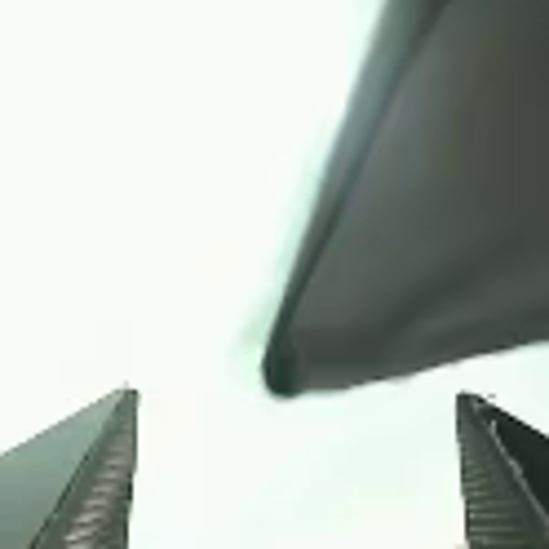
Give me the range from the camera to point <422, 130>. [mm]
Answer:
Close to 260 millimeters.
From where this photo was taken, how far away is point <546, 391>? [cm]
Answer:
39.5 centimeters, roughly.
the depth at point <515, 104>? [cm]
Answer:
Roughly 26.7 centimeters.
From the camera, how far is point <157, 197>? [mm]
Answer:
241 millimeters or so.
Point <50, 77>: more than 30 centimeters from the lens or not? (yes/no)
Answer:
No
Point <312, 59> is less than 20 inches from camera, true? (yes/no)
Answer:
Yes
